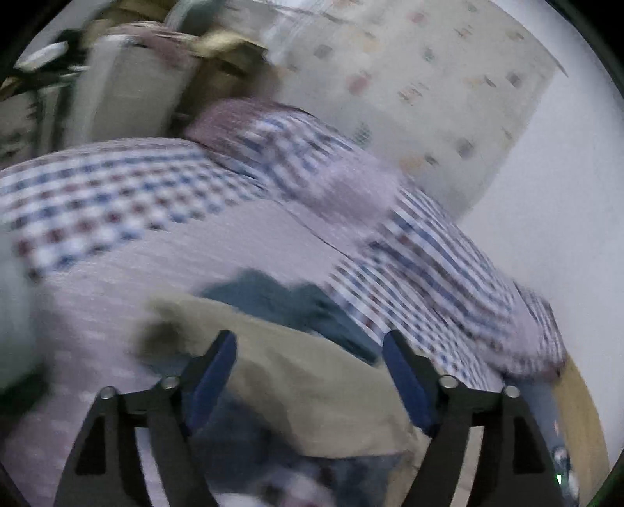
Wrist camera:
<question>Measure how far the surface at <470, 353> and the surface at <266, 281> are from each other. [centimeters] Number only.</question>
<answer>76.1</answer>
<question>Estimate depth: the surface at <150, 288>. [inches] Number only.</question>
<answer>8.9</answer>
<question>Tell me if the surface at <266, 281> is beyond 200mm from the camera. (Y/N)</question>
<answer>Y</answer>
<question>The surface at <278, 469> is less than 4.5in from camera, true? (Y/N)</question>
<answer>N</answer>
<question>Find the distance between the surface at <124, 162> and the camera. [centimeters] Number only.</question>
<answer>32.4</answer>
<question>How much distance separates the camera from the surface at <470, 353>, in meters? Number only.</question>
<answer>0.651</answer>
